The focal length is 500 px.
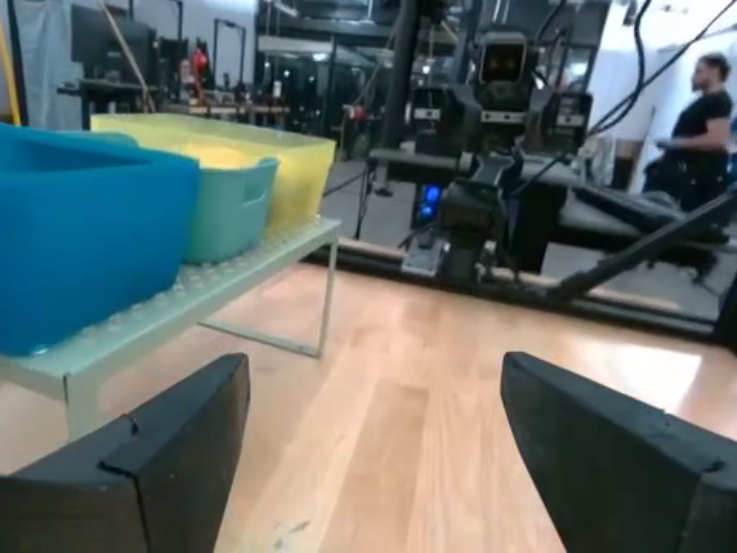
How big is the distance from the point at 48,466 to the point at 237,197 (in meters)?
0.26

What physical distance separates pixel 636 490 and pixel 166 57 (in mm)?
5087

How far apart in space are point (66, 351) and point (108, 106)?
184.16 inches

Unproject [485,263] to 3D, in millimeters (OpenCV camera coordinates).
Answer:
(170, -19, 740)

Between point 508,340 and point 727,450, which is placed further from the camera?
point 508,340

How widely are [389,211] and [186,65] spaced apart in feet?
13.93

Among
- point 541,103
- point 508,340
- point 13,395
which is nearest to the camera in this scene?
point 13,395

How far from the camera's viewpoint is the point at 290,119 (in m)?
5.30

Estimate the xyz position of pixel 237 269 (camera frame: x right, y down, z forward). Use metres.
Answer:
(-0.081, -0.004, 0.301)

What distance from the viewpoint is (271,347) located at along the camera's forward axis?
1.611 ft

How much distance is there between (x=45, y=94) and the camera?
453.0 cm

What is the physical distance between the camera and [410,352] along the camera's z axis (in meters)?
0.53

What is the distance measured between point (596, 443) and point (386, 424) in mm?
339

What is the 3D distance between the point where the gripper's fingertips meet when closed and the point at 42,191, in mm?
130

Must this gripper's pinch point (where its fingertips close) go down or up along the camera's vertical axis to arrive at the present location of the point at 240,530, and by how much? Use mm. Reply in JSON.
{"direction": "down", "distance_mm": 127}

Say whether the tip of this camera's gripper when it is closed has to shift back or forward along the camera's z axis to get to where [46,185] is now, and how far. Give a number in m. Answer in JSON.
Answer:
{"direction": "forward", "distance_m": 0.048}

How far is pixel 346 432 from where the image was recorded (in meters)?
0.39

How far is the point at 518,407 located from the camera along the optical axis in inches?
3.96

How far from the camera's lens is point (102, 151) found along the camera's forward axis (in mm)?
265

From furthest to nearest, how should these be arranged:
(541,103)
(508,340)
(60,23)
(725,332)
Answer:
(60,23), (725,332), (508,340), (541,103)

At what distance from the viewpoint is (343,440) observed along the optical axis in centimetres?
37.6

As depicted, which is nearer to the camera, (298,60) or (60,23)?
(60,23)

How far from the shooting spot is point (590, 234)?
3.492 feet

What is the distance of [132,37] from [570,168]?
161.03 inches

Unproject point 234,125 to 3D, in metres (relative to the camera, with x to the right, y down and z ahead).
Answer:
(-0.132, -0.149, 0.481)

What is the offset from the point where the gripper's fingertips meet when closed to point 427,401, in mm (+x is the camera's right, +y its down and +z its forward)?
(50, 91, 335)

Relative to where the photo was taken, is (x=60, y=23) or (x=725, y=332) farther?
(x=60, y=23)
